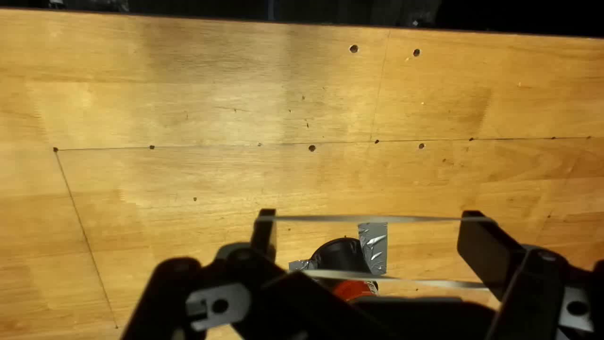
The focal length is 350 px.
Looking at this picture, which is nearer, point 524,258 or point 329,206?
point 524,258

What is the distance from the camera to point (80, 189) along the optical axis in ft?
1.384

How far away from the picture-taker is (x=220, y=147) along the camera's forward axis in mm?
431

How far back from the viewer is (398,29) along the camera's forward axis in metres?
0.402

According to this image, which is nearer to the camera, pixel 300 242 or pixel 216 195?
pixel 216 195

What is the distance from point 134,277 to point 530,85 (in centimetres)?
62.3

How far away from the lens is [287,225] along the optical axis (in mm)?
512

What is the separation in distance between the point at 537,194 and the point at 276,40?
51.1 cm

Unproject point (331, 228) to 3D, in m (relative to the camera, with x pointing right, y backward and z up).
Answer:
(0.043, -0.532, -0.088)

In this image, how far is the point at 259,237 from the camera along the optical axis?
0.425 ft

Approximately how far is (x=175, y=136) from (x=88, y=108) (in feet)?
0.307

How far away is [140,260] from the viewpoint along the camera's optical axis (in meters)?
0.493

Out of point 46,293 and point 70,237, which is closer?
point 70,237

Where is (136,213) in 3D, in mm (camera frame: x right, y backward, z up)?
(-218, -454, -55)

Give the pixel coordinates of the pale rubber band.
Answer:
(330, 219)

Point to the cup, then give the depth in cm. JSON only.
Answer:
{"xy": [352, 289], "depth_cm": 48.7}

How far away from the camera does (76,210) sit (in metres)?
0.435

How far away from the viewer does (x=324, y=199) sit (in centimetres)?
50.3

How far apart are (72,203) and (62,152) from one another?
0.230ft
